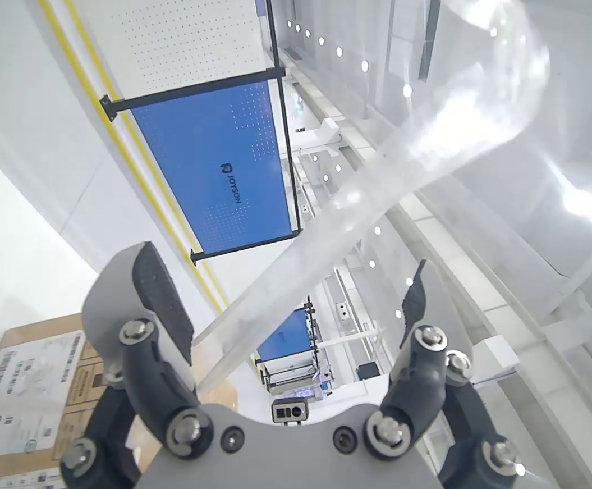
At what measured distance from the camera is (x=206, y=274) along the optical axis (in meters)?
2.93

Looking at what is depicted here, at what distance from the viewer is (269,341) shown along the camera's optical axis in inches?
166.46

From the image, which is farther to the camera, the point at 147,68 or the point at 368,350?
the point at 368,350

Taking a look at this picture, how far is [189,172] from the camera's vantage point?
2.10m

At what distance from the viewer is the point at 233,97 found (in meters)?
1.81

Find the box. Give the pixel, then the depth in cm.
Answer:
[37,381], 20.6 cm

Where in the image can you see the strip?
[317, 247]

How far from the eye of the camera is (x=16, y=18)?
1.01 metres

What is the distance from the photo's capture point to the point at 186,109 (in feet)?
5.89

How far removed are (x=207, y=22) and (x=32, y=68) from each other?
92.1 centimetres

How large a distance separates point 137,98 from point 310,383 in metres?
5.99

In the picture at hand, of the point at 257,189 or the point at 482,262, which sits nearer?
the point at 257,189

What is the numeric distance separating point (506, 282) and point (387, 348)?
3650 mm

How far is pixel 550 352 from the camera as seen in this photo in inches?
220.11

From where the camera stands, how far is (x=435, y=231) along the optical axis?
8404 millimetres

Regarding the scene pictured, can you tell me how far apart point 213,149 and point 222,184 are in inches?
12.34

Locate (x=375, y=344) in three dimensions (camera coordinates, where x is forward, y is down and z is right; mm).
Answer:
(8112, 3067, 2432)

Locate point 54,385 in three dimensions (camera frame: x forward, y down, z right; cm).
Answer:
(20.2, 11.7, -20.0)

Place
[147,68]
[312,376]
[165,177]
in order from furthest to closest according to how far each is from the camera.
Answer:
[312,376] > [165,177] > [147,68]
